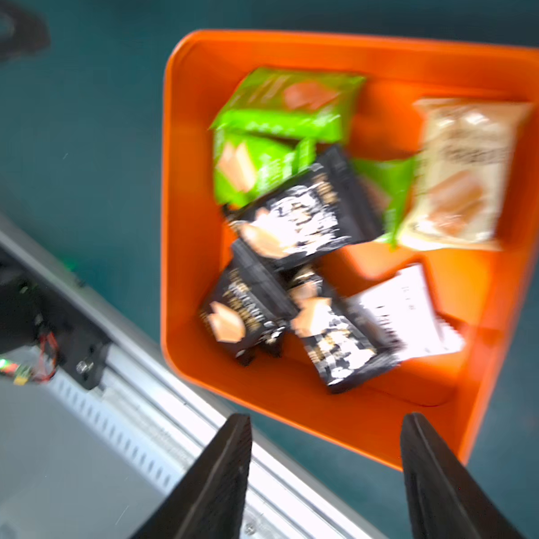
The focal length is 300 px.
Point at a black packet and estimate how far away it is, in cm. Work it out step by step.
Position in the image: (316, 214)
Opposite edges: (253, 248), (363, 187)
Size in pixels = √((363 − 253)² + (248 − 187)²) = 126 px
Actual size ≈ 7.3 cm
Depth = focal length × actual size / size in pixels = 300 × 7.3 / 126 = 17.4 cm
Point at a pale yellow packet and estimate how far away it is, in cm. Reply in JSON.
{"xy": [470, 130], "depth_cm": 15.1}
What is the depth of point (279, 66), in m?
0.175
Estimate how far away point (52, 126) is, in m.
0.272
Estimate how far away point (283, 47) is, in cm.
15.0
